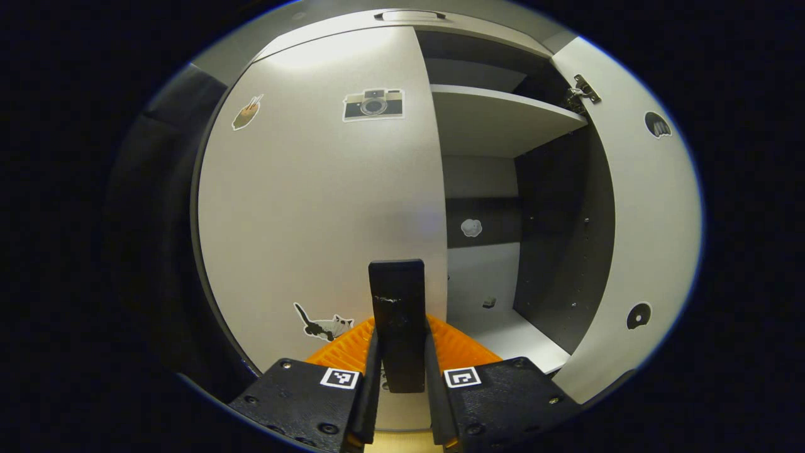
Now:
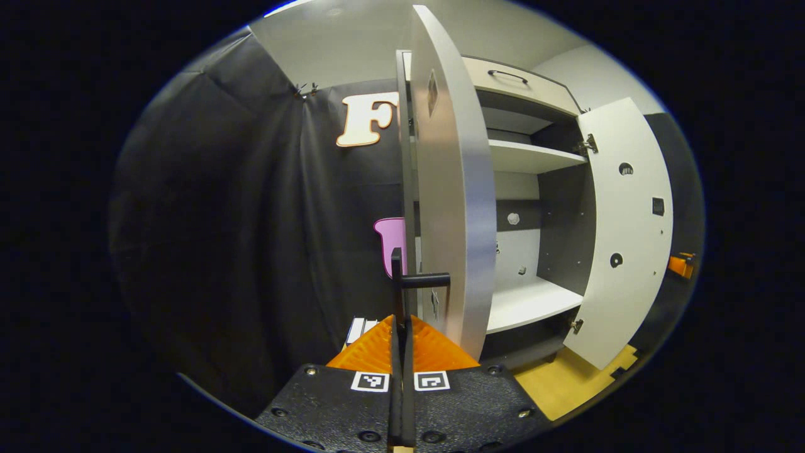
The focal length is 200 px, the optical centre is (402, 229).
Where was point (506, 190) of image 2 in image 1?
[467, 184]
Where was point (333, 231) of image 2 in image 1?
hidden
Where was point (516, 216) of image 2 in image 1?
[477, 224]
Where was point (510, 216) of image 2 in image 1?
[467, 224]
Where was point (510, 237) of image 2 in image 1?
[471, 255]
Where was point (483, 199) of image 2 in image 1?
moved
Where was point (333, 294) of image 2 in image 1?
hidden
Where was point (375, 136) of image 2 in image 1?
hidden
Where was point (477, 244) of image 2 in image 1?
moved
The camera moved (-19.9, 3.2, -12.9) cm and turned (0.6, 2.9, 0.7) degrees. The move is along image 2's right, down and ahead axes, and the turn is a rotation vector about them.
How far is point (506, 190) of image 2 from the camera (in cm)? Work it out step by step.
Same point in image 1: (467, 184)
Lens distortion: too large to triangulate
Depth by eye ≈ 52.7 cm
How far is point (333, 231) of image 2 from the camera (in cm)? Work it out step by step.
Same point in image 1: hidden, so can't triangulate
Depth by eye ≈ 69.8 cm
